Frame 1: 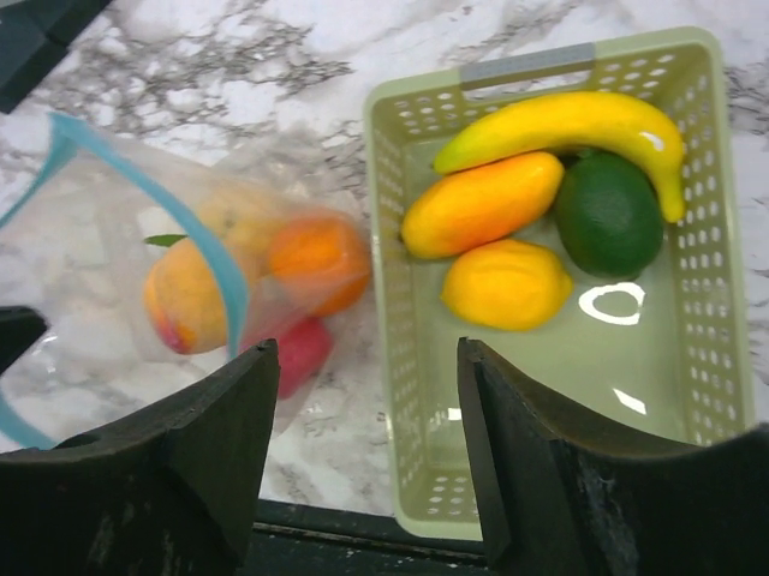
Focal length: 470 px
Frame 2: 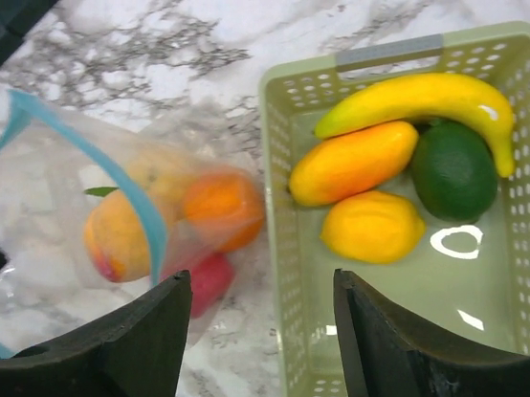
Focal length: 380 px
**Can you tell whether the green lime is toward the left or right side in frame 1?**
right

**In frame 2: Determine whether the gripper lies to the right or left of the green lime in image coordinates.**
left

